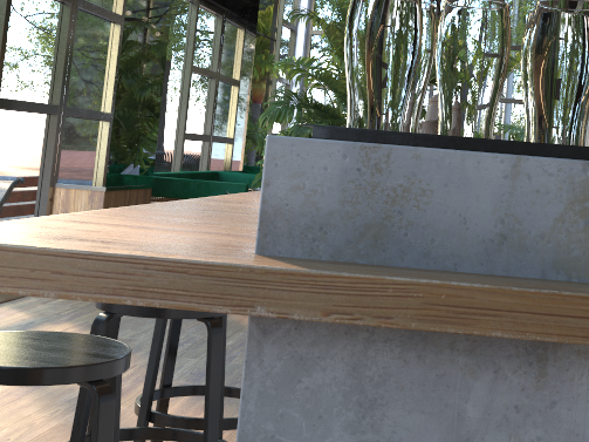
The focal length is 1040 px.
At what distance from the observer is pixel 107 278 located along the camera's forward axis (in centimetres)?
127

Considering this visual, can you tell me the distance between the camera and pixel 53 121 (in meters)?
7.90

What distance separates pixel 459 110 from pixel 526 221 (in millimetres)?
187

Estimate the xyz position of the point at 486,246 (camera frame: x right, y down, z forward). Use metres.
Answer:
(0.24, 0.03, 1.30)

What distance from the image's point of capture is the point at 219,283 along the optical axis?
1.24 m

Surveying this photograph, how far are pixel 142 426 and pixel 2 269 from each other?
8.71 feet

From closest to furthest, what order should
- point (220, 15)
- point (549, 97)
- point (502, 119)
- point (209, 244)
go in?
point (549, 97) → point (209, 244) → point (220, 15) → point (502, 119)

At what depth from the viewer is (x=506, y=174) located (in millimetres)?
1288

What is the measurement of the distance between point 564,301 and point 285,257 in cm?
36

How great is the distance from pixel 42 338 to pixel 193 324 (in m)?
4.46

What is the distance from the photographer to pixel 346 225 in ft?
4.37

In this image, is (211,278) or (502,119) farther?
(502,119)

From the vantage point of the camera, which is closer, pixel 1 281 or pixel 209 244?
pixel 1 281

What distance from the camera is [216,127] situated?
1187 cm

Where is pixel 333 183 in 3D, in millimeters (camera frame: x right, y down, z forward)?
(49, -47, 1332)

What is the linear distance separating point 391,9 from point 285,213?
29 centimetres

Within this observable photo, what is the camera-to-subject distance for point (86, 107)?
7.92 m

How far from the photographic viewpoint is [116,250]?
1.30 meters

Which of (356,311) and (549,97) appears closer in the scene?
(356,311)

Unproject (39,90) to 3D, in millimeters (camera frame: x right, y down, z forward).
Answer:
(-1785, -933, 7678)

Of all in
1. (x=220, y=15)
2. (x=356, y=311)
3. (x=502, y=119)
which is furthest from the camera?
(x=502, y=119)

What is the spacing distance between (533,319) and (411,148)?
27cm

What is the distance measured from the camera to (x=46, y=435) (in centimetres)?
441
